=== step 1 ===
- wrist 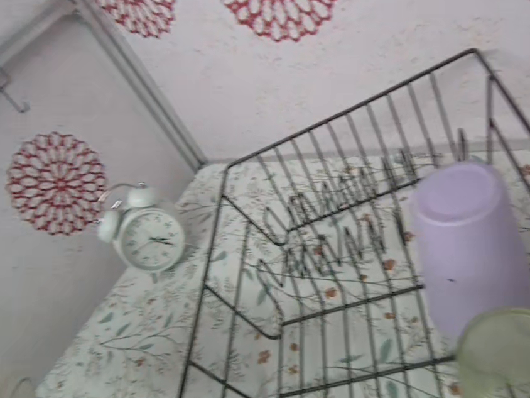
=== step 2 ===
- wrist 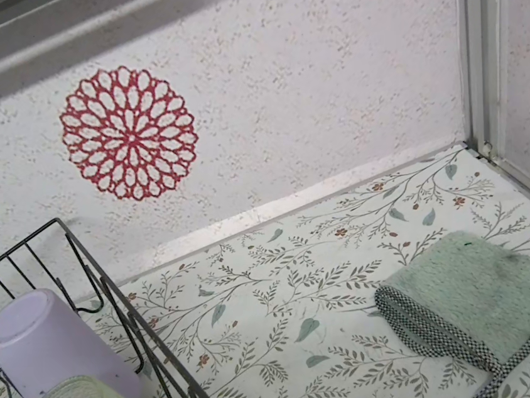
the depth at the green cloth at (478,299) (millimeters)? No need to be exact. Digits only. 367
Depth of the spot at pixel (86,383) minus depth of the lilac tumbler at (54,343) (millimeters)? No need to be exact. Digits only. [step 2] -55
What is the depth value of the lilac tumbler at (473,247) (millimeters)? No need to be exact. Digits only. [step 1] 283
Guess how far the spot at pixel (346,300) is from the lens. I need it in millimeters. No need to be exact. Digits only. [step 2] 439
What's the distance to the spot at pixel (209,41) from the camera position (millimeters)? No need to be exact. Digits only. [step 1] 712
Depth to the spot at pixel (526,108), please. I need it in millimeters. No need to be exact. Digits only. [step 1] 517
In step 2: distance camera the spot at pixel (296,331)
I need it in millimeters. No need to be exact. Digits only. 429
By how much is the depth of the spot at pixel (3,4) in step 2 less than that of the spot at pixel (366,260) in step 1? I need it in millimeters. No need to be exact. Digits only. 110
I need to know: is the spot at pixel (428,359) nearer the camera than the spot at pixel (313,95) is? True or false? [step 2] true
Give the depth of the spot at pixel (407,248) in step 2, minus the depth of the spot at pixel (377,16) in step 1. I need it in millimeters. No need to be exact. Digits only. -72
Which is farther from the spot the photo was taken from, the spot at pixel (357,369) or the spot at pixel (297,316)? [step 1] spot at pixel (297,316)
